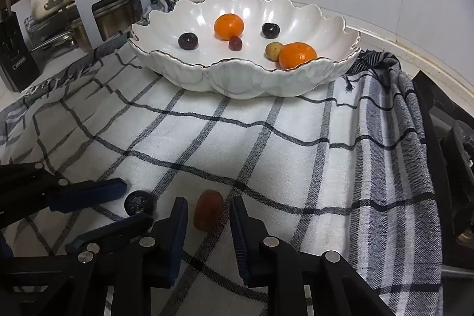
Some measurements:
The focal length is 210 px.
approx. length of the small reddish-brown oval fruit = 2.9 centimetres
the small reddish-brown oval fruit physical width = 1.8 centimetres
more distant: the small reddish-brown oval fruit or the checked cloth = the checked cloth
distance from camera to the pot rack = 27.0 centimetres
